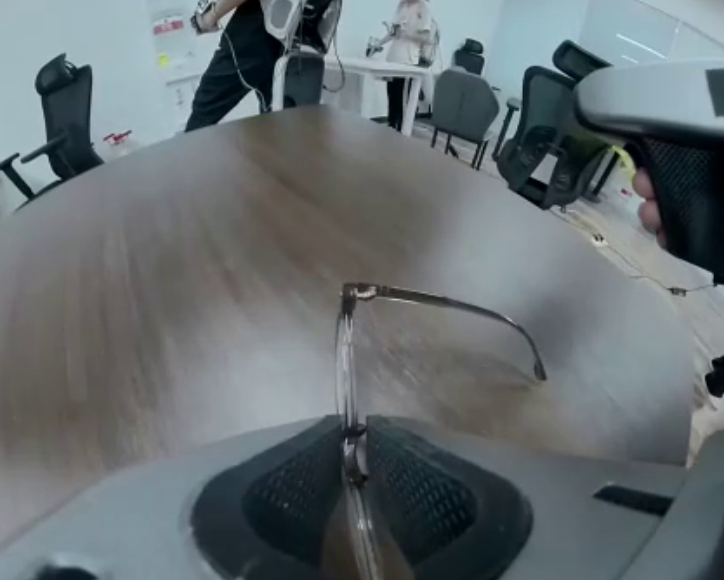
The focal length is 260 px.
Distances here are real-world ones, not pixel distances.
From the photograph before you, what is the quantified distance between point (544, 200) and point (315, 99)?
4.211 ft

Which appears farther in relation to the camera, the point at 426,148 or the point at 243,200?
the point at 426,148

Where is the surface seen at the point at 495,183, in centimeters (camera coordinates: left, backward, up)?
(-20.1, -35.5, 15.9)

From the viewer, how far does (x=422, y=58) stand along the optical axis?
1919 mm

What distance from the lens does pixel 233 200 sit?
0.831ft

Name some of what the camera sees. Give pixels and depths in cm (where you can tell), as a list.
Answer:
- dark counter (108, 301): 16.0 cm
- glasses (348, 353)

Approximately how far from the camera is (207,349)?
151mm

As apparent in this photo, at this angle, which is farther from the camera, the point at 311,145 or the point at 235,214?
the point at 311,145

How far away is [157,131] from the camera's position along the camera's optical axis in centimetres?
132.5

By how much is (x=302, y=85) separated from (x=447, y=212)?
120.2cm

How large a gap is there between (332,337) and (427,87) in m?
3.100

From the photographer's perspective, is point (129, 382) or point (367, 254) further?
point (367, 254)

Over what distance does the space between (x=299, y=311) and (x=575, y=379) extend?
211mm

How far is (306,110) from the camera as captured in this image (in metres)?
0.486

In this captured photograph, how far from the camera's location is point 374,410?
0.472 ft

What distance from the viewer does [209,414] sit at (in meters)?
0.127

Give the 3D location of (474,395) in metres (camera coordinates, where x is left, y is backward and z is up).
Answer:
(-0.071, -0.152, -0.066)

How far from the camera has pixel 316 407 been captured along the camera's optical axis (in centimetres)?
13.9
